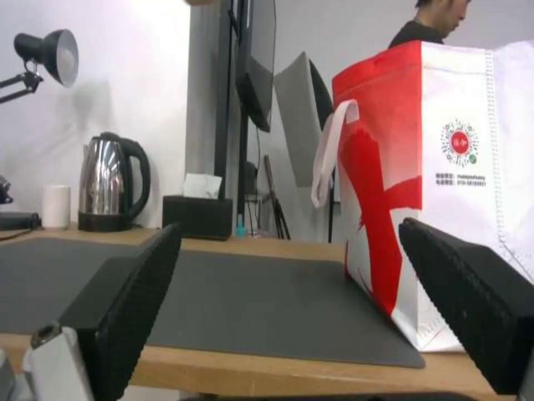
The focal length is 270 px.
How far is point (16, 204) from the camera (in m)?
1.008
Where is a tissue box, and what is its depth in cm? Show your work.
Position in the image: (198, 215)
Opposite edges: (162, 215), (232, 220)
Size in the image = sqrt((232 - 162)^2 + (220 - 215)^2) = 70 px
Real size ≈ 21.7 cm
Depth = focal length * real size / size in the image = 270 * 21.7 / 70 = 83.7 cm
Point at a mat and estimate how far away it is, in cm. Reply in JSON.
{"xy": [233, 301], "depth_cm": 43.2}
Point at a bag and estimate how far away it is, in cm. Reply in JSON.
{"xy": [445, 167], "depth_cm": 32.9}
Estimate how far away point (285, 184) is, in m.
3.454
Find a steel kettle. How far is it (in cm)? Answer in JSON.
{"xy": [109, 181], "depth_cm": 83.7}
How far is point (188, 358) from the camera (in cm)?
28.9
